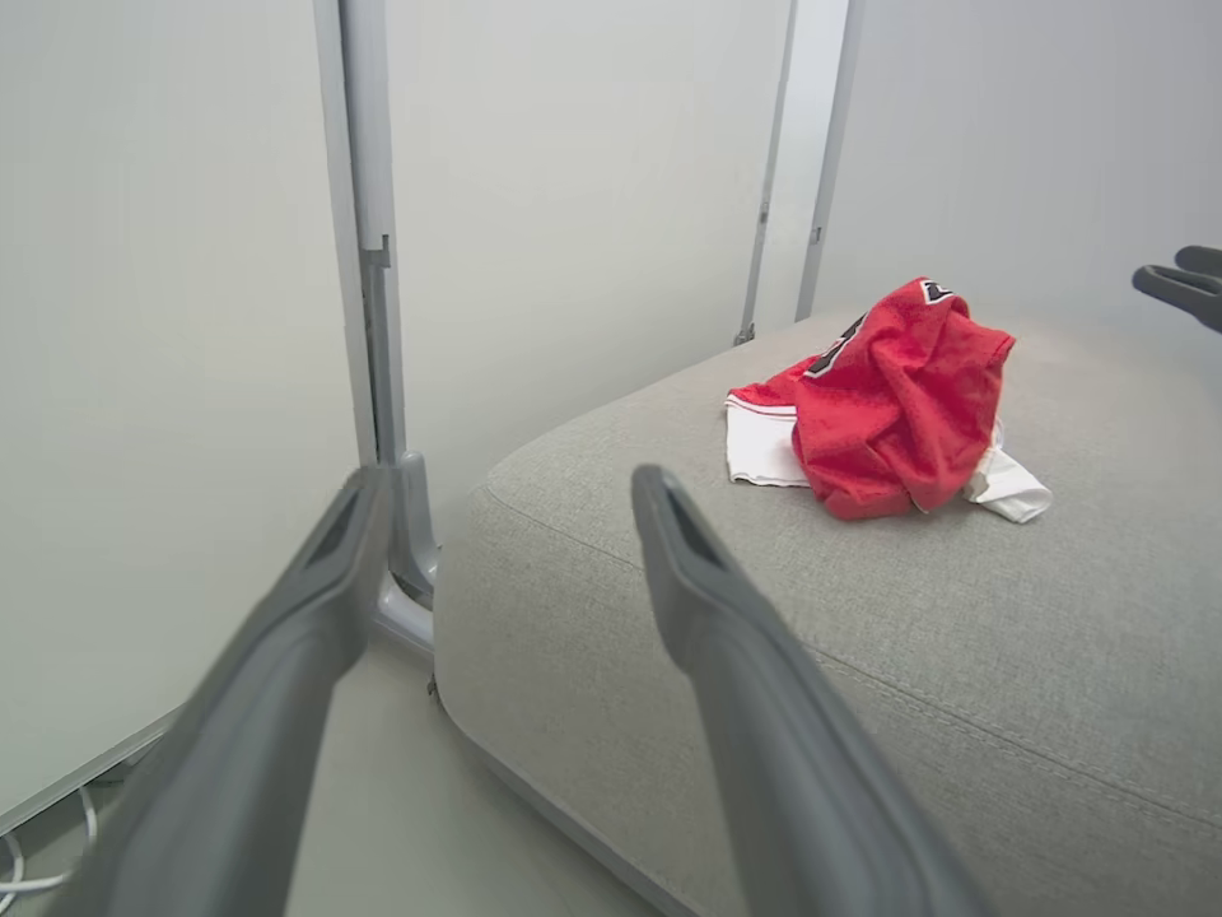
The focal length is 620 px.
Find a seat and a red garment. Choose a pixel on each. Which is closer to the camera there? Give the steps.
Seat: at (1071, 657), depth ≈ 30.0 cm
Red garment: at (895, 396), depth ≈ 39.7 cm
Compare the depths: 30.0 < 39.7
Answer: seat
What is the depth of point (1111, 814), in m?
0.254
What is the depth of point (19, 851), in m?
0.544
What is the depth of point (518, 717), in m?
0.485
